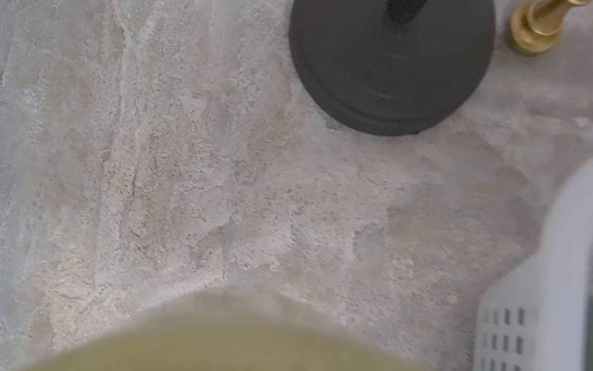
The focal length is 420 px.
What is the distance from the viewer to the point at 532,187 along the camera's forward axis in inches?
9.96

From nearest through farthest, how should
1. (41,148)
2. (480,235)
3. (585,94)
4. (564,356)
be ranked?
(564,356)
(41,148)
(480,235)
(585,94)

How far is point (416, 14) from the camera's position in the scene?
238 millimetres

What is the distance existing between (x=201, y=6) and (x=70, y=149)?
0.350 feet

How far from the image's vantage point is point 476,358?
21.8 centimetres

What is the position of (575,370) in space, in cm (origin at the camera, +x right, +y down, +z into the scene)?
(8.1, 5.2, 13.3)

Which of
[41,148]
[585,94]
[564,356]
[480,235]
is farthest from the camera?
[585,94]

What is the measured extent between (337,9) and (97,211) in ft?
0.546

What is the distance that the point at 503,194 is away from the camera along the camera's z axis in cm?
25.0

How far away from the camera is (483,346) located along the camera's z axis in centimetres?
21.1

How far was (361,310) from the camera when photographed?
0.742ft

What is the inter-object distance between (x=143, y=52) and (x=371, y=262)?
168 mm

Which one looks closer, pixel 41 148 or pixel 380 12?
pixel 41 148

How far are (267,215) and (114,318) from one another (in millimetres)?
97

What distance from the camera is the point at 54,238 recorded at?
210 mm

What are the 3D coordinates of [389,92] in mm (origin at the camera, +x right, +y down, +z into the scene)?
(46, -44, 240)

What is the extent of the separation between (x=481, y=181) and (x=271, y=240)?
12.0cm

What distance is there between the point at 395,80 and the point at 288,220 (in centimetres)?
8.9

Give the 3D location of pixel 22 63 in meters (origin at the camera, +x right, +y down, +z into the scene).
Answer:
(-0.156, -0.064, 0.228)

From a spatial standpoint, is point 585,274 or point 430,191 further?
point 430,191

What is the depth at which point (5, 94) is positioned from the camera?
0.223m

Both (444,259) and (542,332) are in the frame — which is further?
(444,259)

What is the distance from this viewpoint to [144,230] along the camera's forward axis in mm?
218
